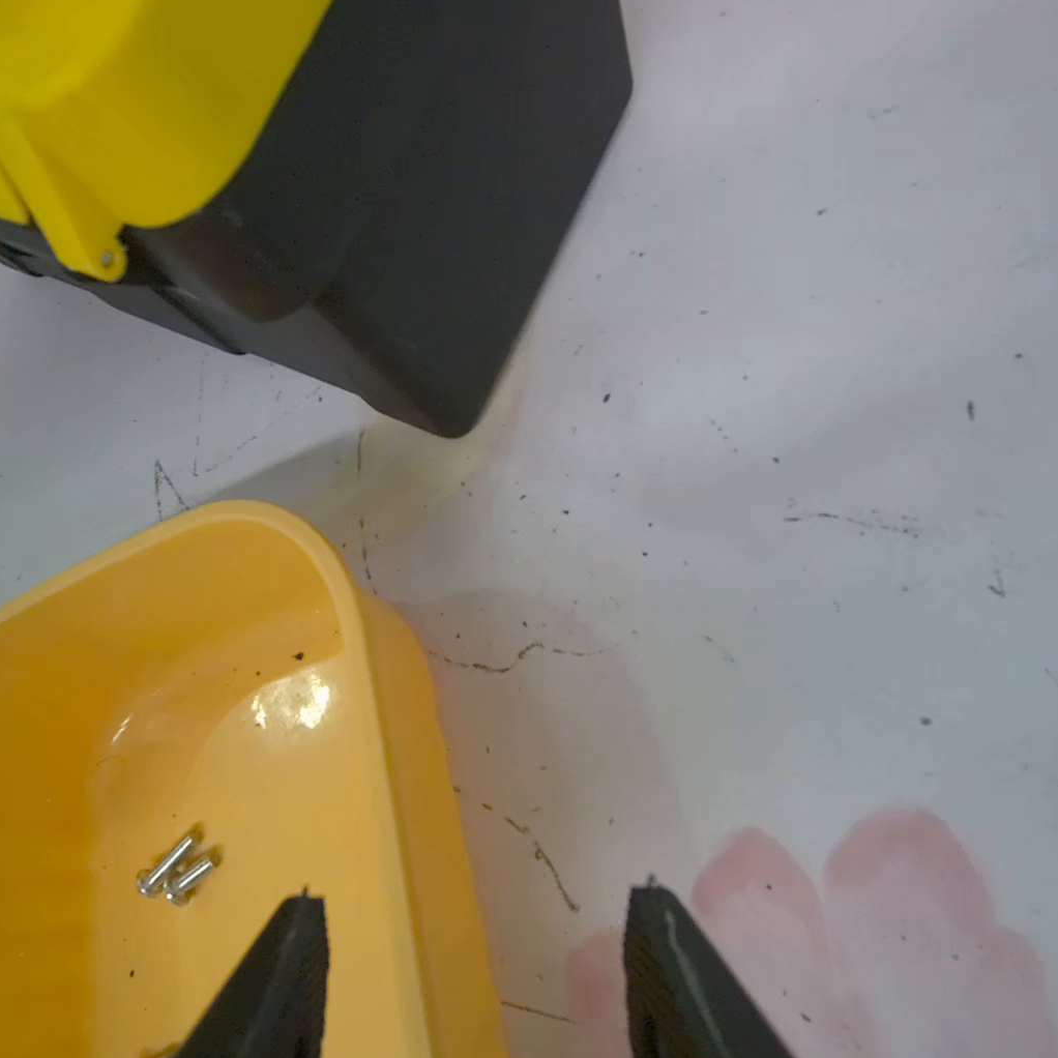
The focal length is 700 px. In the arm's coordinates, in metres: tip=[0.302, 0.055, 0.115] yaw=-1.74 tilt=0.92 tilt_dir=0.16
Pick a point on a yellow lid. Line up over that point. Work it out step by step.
Yellow lid: at (53, 74)
Spot straight below the gripper: (623, 890)
Offset right in the picture ~ -0.042 m
Offset up in the picture ~ 0.107 m
Picture right, in the arm's axes = (cos(yaw), sin(yaw)) = (cos(-1.74), sin(-1.74)) = (-0.168, -0.986)
Picture up, in the arm's axes = (-sin(yaw), cos(yaw)) = (0.986, -0.168)
Move = offset right * picture right + offset up * picture up = -0.042 * (-0.168, -0.986) + 0.107 * (0.986, -0.168) = (0.113, 0.023) m
Goal = tip + move = (0.302, 0.055) + (0.113, 0.023) = (0.415, 0.078) m
Length of the move = sqrt(0.113**2 + 0.023**2) = 0.115 m
Already lined up (within 0.02 m)? 0.115 >= 0.02, so no
